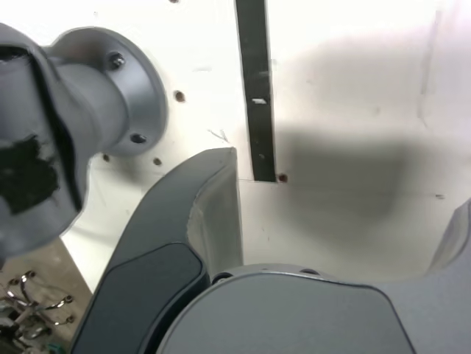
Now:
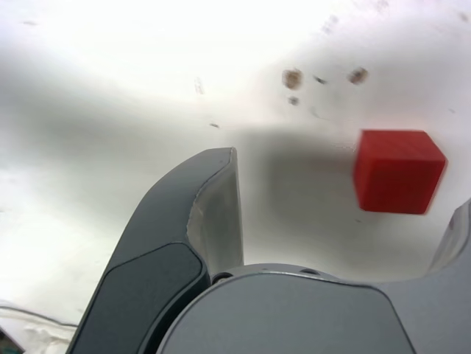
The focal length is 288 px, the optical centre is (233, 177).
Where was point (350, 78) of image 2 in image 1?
out of view
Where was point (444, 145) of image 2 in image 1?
out of view
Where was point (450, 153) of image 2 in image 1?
out of view
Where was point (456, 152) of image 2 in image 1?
out of view
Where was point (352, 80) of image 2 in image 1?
out of view
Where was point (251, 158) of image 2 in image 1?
out of view
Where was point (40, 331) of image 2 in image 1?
out of view
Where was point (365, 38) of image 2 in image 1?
out of view
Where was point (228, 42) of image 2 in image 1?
out of view
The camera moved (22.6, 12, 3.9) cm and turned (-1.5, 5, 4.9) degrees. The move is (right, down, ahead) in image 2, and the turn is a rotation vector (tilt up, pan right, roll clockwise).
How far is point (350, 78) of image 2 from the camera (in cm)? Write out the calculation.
In image 1: out of view, so can't triangulate
Depth ≈ 17.9 cm
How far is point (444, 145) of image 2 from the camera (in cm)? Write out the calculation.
In image 1: out of view, so can't triangulate
Depth ≈ 19.1 cm
